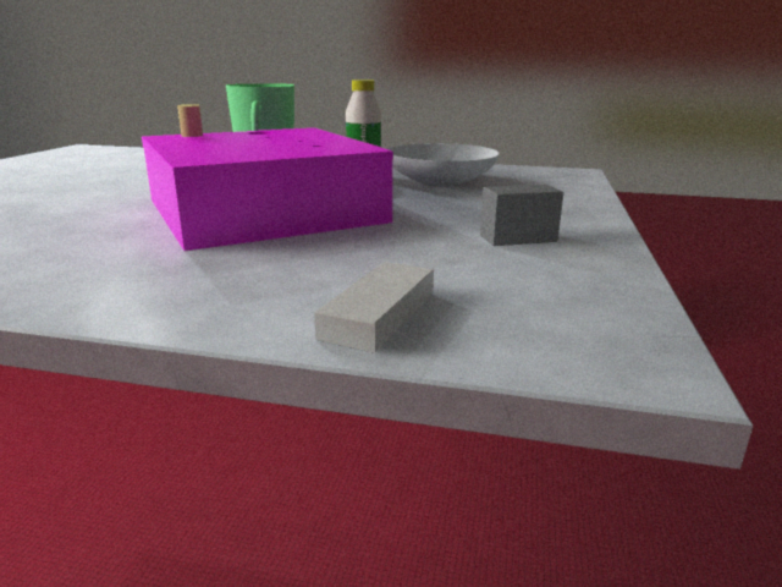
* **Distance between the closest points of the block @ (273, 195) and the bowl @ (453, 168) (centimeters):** 8.2
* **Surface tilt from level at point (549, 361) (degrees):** 0
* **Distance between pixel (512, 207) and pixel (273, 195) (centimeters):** 22.0
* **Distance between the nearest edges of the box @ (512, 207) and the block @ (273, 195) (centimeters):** 9.6
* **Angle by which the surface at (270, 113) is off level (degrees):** 86
